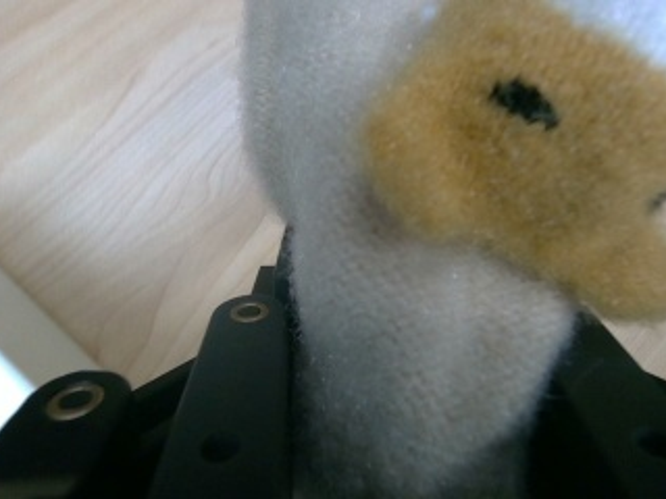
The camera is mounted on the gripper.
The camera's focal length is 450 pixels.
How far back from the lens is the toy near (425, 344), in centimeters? 6 cm
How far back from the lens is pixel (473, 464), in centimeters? 6 cm
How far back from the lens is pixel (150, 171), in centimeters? 25 cm
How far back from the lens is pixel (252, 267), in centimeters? 25 cm
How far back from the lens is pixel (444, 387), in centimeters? 6 cm
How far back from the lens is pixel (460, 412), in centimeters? 6 cm
